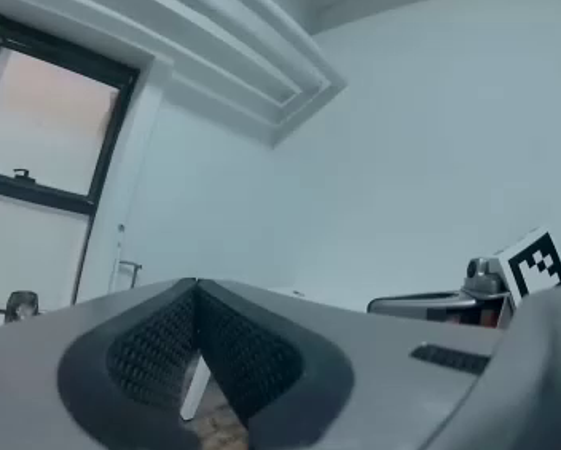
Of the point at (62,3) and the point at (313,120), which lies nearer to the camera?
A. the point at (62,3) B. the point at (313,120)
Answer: A
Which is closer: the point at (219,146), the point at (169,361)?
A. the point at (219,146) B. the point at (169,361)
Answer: B
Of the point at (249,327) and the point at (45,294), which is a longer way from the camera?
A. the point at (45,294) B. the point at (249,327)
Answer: A
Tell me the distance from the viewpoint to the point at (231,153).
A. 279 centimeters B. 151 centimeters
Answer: B
